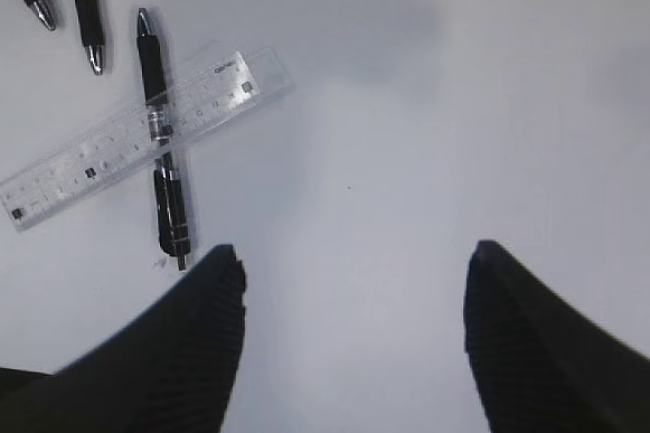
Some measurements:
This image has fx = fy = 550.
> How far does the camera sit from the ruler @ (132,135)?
~12.0 in
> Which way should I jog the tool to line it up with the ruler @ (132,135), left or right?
Left
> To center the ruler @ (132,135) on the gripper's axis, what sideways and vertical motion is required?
4.6 in left / 1.9 in down
